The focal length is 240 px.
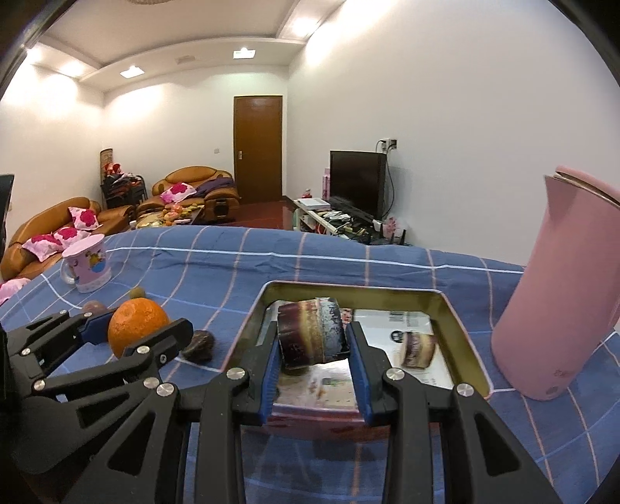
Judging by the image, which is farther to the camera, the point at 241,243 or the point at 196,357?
the point at 241,243

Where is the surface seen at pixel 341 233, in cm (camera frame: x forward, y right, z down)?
(154.6, 19.0, -22.2)

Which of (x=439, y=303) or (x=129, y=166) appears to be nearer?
(x=439, y=303)

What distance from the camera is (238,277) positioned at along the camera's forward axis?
319mm

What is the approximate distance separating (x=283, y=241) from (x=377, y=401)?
28.7 centimetres

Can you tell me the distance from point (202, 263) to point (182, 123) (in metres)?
4.342

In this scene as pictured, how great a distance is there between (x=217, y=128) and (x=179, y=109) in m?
0.867

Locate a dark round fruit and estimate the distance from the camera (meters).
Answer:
(198,345), 0.196 meters

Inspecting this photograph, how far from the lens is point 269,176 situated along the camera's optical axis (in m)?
4.216

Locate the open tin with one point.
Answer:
[461,333]

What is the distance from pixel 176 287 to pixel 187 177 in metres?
3.802

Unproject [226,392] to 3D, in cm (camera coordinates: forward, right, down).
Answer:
(6.5, -2.7, 4.0)

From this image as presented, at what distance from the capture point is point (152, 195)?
342.5cm

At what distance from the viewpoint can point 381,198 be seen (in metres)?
1.466

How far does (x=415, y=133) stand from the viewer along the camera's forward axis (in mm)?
1197

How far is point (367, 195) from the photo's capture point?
62.01 inches

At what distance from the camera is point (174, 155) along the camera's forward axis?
335.6 cm

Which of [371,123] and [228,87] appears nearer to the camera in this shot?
[371,123]

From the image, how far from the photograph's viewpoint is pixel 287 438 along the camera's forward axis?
14.5 cm
